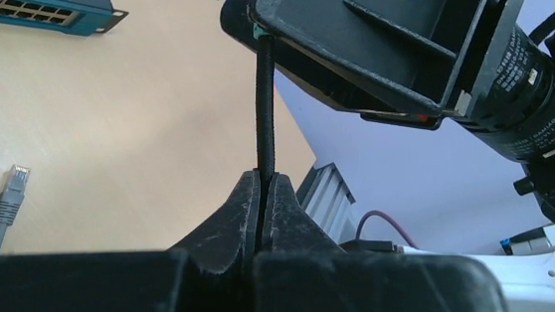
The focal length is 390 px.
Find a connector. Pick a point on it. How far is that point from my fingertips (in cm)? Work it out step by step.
Where the fingertips would meet: pixel (266, 180), depth ≈ 14.9 cm
Connector: pixel (13, 196), depth ≈ 27.4 cm
Forward = object depth - fingertip depth = 27.4 - 14.9 = 12.5 cm
Right of the fingertips ≈ -18.5 cm
Down from the fingertips ≈ 2.5 cm
Total distance = sqrt(forward^2 + right^2 + down^2) = sqrt(12.5^2 + (-18.5)^2 + 2.5^2) = 22.5 cm
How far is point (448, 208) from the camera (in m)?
0.702
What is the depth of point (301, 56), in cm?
17.7
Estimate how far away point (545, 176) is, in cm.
23.3
